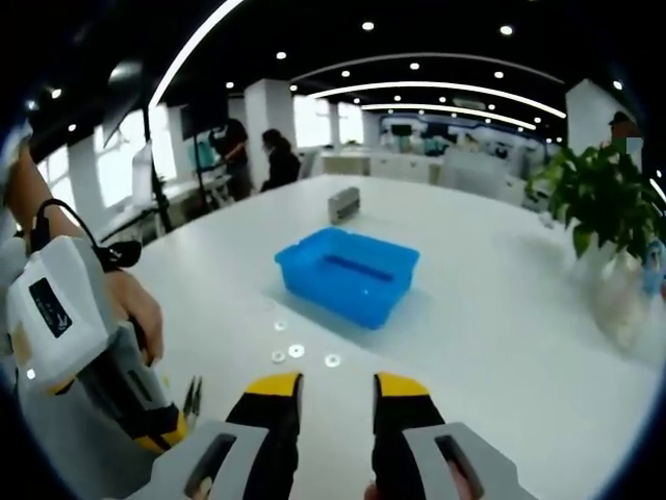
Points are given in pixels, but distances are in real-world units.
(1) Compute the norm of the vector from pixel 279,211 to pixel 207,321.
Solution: I get 45 centimetres.
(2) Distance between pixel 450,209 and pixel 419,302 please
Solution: 47 centimetres or so.
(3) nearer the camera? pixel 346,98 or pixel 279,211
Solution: Closer: pixel 279,211
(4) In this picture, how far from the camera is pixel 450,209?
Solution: Its depth is about 62 centimetres.
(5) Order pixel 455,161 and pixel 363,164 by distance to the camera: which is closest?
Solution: Pixel 455,161, it seems.
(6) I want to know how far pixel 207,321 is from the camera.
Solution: About 26 centimetres from the camera.
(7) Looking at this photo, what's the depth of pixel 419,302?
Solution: About 28 centimetres.
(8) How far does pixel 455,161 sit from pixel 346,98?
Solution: About 531 centimetres, straight-line.
